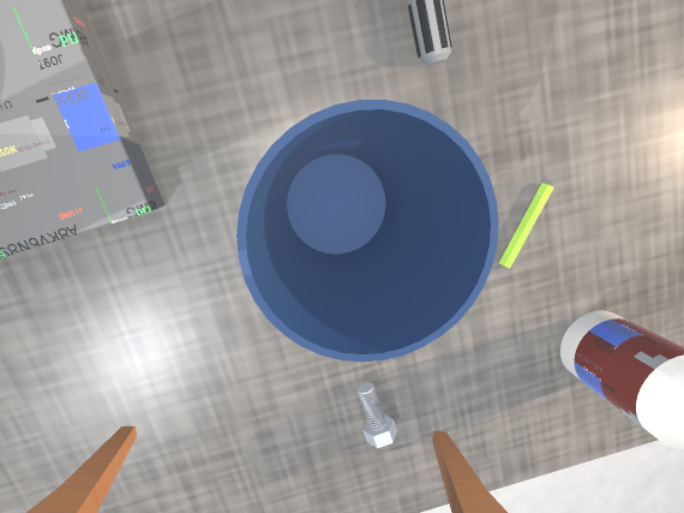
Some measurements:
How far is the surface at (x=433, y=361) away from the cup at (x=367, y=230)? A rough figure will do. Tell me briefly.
Close to 103 millimeters.
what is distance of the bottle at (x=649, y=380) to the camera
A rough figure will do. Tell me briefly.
About 226 millimeters.
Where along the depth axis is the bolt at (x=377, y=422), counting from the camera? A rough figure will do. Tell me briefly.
The bolt at (x=377, y=422) sits about 273 millimeters away.
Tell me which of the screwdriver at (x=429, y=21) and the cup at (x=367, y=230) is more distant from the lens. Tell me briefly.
The more distant is the cup.
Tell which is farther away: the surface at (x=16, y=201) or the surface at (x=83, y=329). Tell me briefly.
I think the surface at (x=83, y=329).
